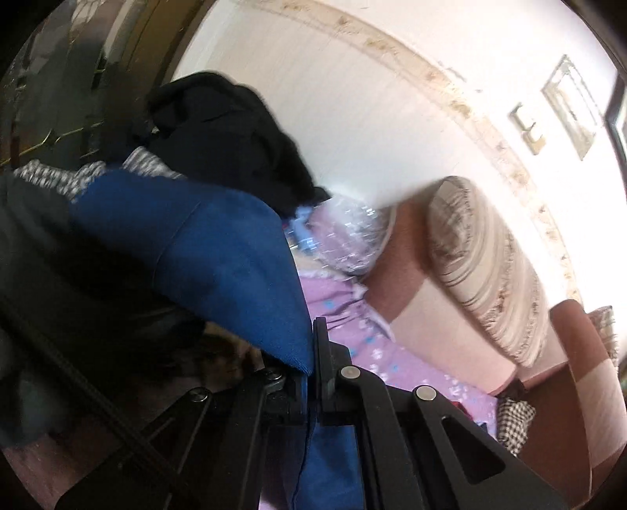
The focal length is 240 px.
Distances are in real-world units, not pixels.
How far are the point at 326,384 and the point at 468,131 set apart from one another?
775 mm

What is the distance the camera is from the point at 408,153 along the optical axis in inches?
23.96

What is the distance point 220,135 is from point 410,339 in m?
0.601

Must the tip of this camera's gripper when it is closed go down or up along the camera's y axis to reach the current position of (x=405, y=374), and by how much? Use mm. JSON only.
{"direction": "down", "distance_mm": 217}

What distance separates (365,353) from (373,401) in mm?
418

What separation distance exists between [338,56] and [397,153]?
34.2 cm

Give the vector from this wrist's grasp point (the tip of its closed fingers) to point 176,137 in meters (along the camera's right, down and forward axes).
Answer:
(-0.190, -0.209, 0.135)

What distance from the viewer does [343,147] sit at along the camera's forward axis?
64.1 cm

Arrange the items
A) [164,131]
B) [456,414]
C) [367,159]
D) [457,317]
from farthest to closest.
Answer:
[367,159] → [457,317] → [164,131] → [456,414]

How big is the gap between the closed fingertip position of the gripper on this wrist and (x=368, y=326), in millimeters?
414

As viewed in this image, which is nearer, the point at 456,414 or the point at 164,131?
the point at 456,414

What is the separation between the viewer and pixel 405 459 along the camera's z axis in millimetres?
39

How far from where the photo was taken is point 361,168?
662mm

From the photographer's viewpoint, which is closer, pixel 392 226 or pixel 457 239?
pixel 457 239

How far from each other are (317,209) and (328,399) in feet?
1.736

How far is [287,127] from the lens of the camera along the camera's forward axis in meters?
0.637

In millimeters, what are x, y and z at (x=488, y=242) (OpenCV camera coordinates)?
(437, -49, 481)

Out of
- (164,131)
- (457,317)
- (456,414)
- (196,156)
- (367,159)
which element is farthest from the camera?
(367,159)

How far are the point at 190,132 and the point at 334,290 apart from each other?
361mm

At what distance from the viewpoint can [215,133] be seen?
304 millimetres

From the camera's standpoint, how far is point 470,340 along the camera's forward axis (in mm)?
543

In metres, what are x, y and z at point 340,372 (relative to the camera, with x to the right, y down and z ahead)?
(0.010, 0.039, 0.078)

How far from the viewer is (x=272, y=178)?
45.3cm

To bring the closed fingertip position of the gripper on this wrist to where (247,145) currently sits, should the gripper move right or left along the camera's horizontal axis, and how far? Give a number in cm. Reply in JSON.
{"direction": "left", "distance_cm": 10.8}

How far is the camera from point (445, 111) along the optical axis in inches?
20.33

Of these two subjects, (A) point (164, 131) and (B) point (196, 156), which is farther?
(A) point (164, 131)

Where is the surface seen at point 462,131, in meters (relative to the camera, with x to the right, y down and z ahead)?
(0.445, -0.385, 0.532)
